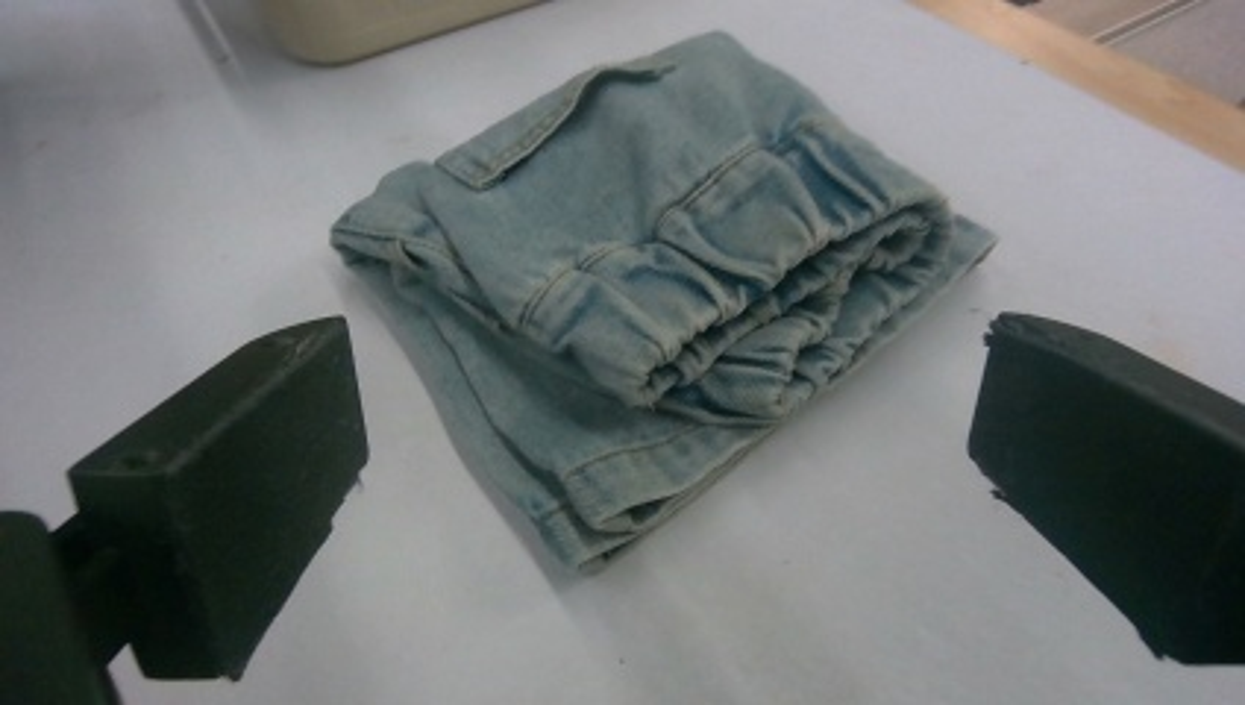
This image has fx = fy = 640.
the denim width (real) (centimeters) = 17.0
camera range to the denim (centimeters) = 20.1
